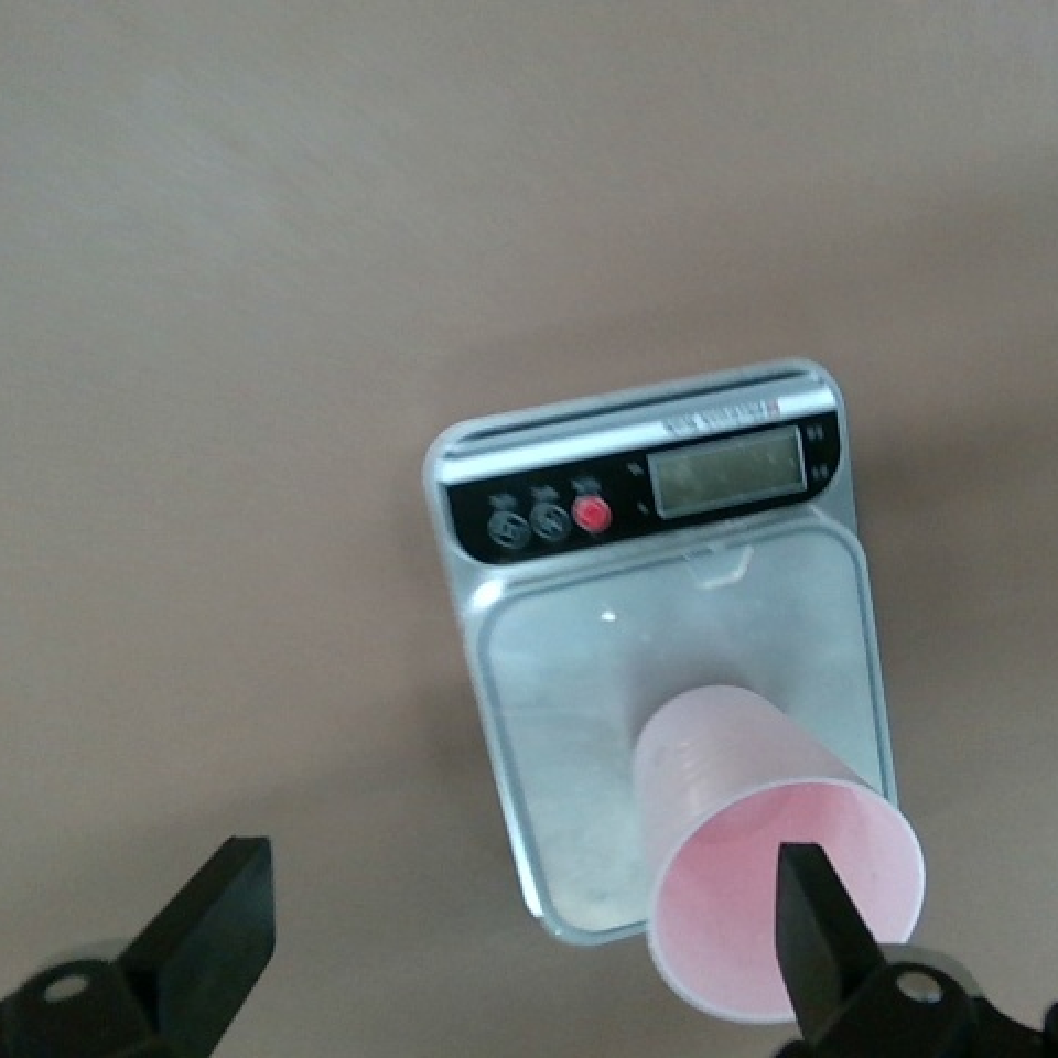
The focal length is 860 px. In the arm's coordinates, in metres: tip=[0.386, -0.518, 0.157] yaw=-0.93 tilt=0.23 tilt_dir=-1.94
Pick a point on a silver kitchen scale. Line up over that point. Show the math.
Silver kitchen scale: at (576, 730)
Where the gripper would land: (502, 613)
Offset right in the image ≈ 0.024 m
Offset up in the image ≈ -0.045 m
Image right, in the arm's axes = (cos(yaw), sin(yaw)) = (cos(-0.93), sin(-0.93)) = (0.598, -0.802)
Image up, in the arm's axes = (-sin(yaw), cos(yaw)) = (0.802, 0.598)
Move = offset right · image right + offset up · image up = 0.024 · (0.598, -0.802) + (-0.045) · (0.802, 0.598) = (-0.022, -0.046) m
Target = tip + move = (0.386, -0.518) + (-0.022, -0.046) = (0.364, -0.564) m
Distance to move = √((-0.022)² + (-0.046)²) = 0.051 m
Lined up to begin with (within 0.02 m)? 0.051 ≥ 0.02, so no
